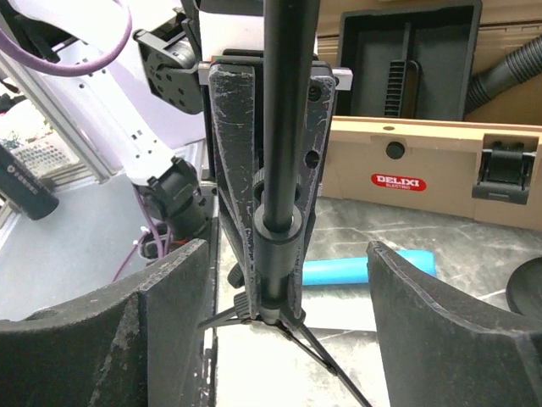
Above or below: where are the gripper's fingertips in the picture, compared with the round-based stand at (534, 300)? Above
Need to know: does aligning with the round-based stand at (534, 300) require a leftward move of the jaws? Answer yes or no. No
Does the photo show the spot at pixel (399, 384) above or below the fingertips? Below
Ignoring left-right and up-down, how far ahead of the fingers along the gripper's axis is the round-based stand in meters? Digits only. 0.098
